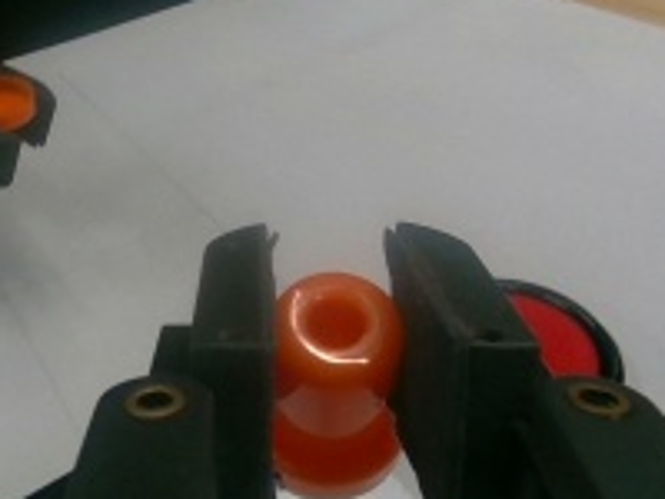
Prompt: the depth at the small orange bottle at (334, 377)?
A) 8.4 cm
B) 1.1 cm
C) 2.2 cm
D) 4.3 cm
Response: A

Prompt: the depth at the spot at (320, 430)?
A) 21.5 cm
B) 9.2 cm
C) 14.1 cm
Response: B

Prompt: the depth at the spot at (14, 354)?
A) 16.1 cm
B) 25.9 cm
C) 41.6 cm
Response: B

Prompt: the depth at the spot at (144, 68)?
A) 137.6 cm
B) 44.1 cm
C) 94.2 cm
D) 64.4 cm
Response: B

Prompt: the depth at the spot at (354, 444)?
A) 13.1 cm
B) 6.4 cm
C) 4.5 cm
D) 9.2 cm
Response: D

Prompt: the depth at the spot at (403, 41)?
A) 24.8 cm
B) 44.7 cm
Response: B

